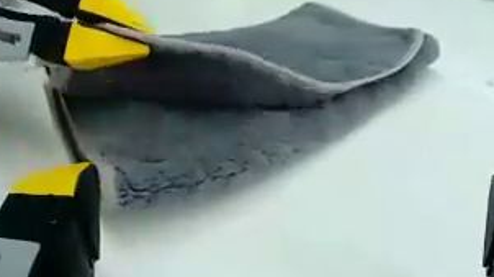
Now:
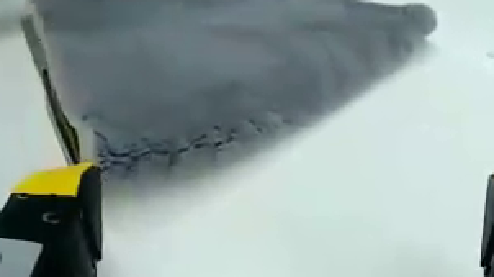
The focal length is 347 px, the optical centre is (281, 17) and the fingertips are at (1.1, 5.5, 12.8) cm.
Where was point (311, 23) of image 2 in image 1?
[316, 47]
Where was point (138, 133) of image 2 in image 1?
[155, 166]
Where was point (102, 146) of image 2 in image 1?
[122, 180]
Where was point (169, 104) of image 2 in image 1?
[183, 133]
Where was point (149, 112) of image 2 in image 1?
[165, 142]
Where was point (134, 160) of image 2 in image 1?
[154, 194]
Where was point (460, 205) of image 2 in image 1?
[459, 230]
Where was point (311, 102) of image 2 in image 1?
[319, 130]
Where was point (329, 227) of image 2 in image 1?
[334, 251]
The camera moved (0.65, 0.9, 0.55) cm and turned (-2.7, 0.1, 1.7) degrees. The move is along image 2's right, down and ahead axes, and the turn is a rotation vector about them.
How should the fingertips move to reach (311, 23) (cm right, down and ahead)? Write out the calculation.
Match in image 1: (316, 47)
Lens distortion: small
Corrected for the turn = (316, 47) rotated by (2.7, -0.1, -1.7) degrees = (316, 30)
Disparity in y = 30 - 23 = 7 px, too small to triangulate
Estimated depth ≈ 31.5 cm
Right of the camera = (x - centre x) * depth / focal length = (311 - 281) * 31.5 / 347 = 2.7 cm
Down from the camera = (y - centre y) * depth / focal length = (23 - 17) * 31.5 / 347 = 0.5 cm
Offset = (right, down, depth) - fingertips = (2.7, 0.5, 31.5) - (1.1, 5.5, 12.8) = (1.6, -5.0, 18.7) cm
Would closing now pinch that exact spot? no
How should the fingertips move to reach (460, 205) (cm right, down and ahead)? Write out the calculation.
Match in image 1: (459, 230)
Lens distortion: too large to triangulate
Estimated depth ≈ 14.0 cm
Right of the camera ≈ 9.1 cm
Down from the camera ≈ 9.5 cm
Offset = (right, down, depth) - fingertips = (9.1, 9.5, 14.0) - (1.1, 5.5, 12.8) = (8.0, 4.0, 1.2) cm
Would closing now pinch that exact spot? no
